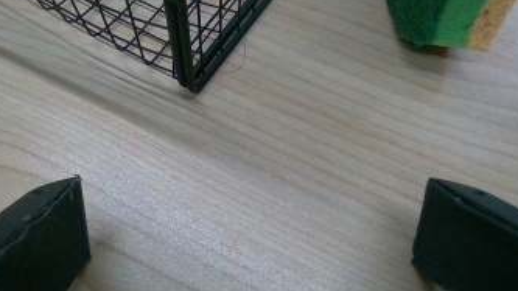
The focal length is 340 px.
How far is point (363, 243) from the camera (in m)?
0.10
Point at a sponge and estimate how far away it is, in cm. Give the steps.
Position in the image: (450, 8)
Endpoints: (391, 16), (504, 16)
Size in pixels = 504 − 391 = 113 px
Actual size ≈ 3.7 cm
Distance from the camera = focal length × actual size / size in pixels = 340 × 3.7 / 113 = 11.1 cm
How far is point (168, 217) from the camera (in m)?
0.10
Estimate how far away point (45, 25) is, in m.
0.14
